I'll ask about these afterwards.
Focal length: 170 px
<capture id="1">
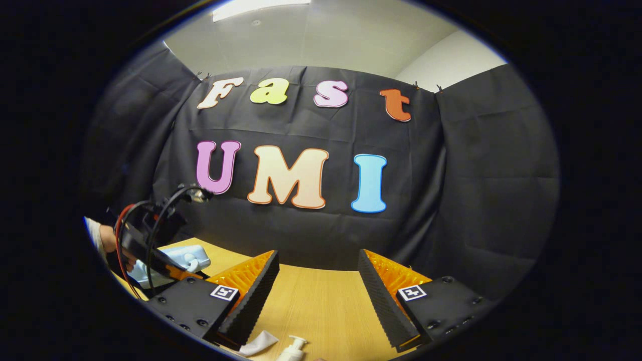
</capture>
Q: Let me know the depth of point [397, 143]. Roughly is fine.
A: The range from the camera to point [397, 143] is 31 inches.
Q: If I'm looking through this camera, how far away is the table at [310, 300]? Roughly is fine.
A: The camera is separated from the table at [310, 300] by 17 inches.
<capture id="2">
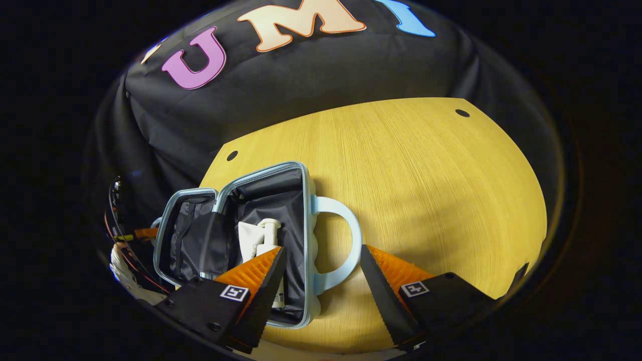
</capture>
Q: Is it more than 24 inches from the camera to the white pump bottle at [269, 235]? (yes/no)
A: No.
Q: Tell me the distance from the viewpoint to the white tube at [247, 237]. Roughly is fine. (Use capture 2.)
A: The distance from the camera to the white tube at [247, 237] is 11 inches.
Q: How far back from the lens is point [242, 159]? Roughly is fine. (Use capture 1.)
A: Point [242, 159] is at a depth of 30 inches.
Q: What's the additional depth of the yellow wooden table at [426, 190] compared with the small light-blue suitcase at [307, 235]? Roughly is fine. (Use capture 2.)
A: The difference in camera distance, the yellow wooden table at [426, 190] minus the small light-blue suitcase at [307, 235], is 2 inches.
